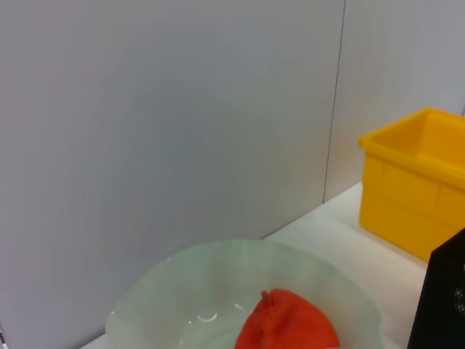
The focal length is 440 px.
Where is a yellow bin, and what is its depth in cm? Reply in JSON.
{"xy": [414, 174], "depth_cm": 45.6}
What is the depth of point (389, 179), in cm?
48.4
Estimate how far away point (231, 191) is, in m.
0.47
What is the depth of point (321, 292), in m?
0.39
